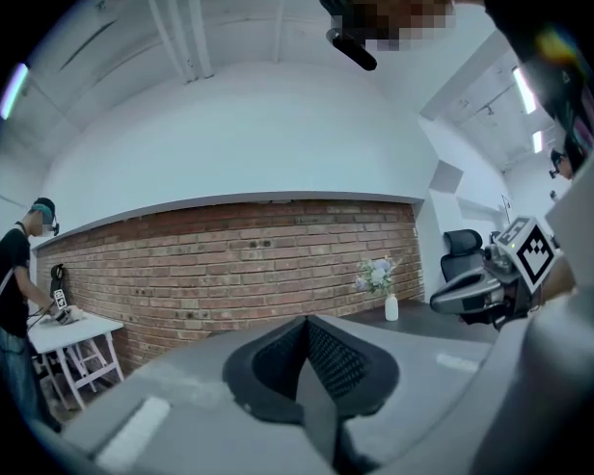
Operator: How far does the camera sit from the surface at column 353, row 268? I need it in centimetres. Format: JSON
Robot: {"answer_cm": 75.7}
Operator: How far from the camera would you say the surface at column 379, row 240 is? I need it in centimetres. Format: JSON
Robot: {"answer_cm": 80.9}
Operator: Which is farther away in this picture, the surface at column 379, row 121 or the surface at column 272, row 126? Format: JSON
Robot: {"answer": "surface at column 379, row 121"}
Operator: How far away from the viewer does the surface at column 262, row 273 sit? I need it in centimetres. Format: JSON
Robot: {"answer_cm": 69.4}
